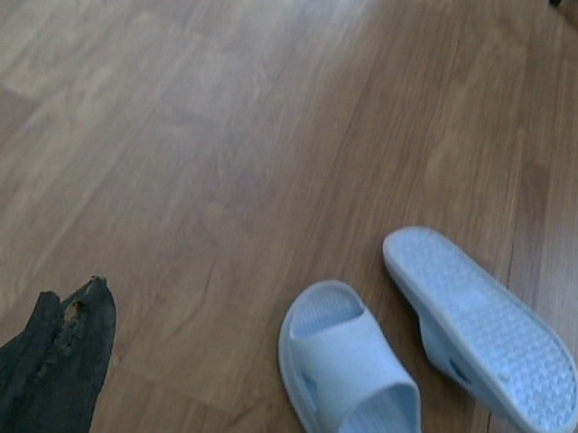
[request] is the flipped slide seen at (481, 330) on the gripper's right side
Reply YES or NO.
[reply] YES.
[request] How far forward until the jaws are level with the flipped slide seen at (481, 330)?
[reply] 11.4 in.
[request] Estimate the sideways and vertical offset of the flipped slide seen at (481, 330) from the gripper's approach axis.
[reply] 6.0 in right, 11.8 in down.
